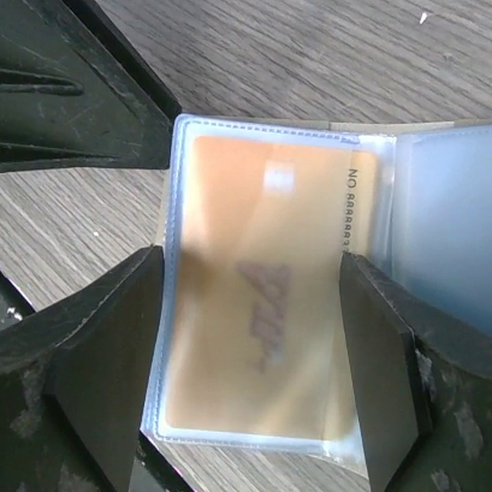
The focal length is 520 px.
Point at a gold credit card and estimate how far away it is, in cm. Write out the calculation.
Pixel: (278, 197)
Edges: (256, 433), (282, 143)
Size in the image = sqrt((282 - 256)^2 + (433 - 143)^2) = 291 px
Real size ≈ 8.5 cm
Distance from the camera = focal length * real size / size in the image = 520 * 8.5 / 291 = 15.2 cm
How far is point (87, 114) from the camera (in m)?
0.144
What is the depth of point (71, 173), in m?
0.212
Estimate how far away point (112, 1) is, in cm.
20.4
